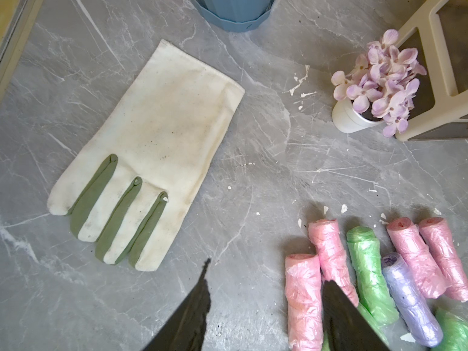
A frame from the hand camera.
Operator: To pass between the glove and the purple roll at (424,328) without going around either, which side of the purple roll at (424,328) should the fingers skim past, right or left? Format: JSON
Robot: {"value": "left"}
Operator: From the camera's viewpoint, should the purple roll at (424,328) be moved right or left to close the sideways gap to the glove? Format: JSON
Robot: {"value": "left"}
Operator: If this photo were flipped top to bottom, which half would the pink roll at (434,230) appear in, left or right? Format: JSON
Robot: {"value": "right"}
